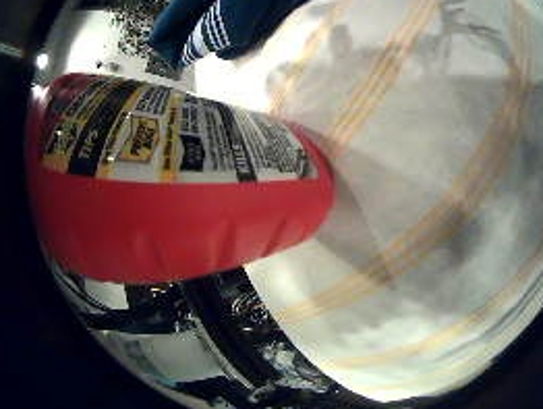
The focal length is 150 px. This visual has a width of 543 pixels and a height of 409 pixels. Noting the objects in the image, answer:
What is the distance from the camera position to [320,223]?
89 millimetres

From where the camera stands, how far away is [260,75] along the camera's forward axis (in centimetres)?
12.6

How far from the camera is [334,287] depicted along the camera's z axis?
0.305ft

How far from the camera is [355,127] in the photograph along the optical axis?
0.217ft

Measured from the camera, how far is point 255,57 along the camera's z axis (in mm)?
130

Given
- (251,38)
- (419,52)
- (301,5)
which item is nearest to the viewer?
(419,52)

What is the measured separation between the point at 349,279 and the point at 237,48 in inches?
11.31

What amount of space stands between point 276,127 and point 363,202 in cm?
5.9

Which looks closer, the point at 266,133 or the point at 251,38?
the point at 266,133

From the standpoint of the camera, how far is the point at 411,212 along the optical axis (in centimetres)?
5.4

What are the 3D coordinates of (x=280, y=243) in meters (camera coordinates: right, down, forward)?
(0.004, 0.019, 0.077)

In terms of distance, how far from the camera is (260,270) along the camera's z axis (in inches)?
6.10

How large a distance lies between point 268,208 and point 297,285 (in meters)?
0.086

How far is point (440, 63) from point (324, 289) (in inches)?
5.76

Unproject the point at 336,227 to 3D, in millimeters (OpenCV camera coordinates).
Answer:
(35, 14, 85)

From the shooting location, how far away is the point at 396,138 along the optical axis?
0.052m

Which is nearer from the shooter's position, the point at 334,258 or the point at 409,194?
the point at 409,194

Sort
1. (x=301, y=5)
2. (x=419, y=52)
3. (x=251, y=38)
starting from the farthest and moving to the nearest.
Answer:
(x=251, y=38), (x=301, y=5), (x=419, y=52)

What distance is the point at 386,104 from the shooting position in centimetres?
5.1

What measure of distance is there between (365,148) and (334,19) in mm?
106

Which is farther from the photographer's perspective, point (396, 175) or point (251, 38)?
point (251, 38)

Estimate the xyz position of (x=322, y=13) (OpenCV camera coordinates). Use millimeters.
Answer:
(32, -151, 58)

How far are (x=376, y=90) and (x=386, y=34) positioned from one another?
0.132 feet
